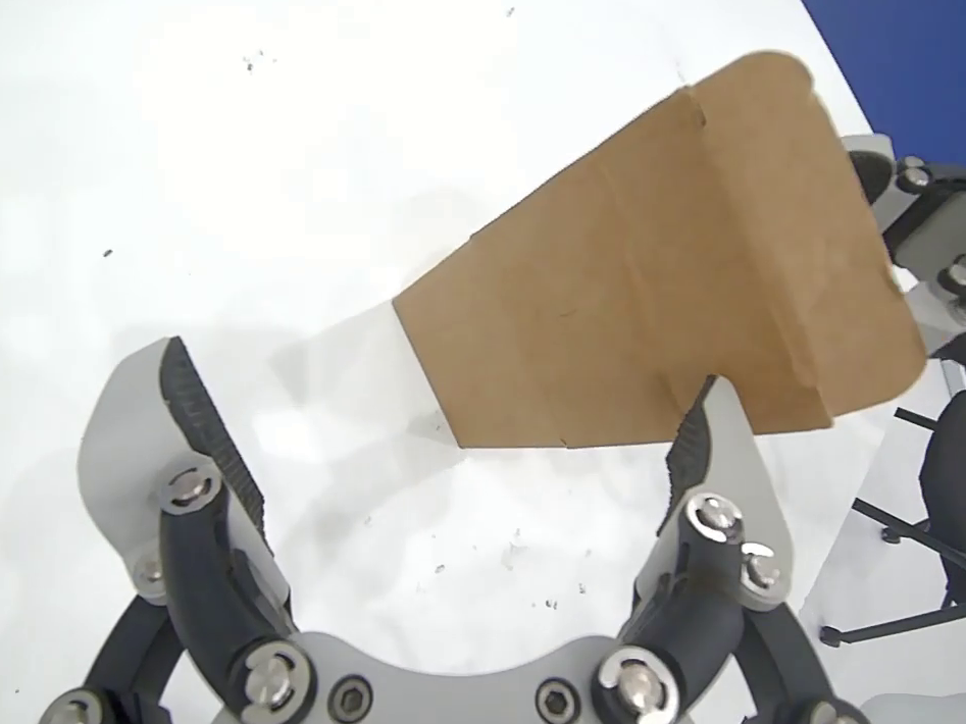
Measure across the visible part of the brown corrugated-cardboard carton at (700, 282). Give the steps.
Actual size ≈ 16.8 cm
Opposite edges: (439, 404), (866, 205)
Apparent size = √((866 - 439)² + (404 - 205)²) = 471 px
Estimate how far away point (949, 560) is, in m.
1.07
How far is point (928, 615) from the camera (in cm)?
113.2
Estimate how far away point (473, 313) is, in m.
0.18
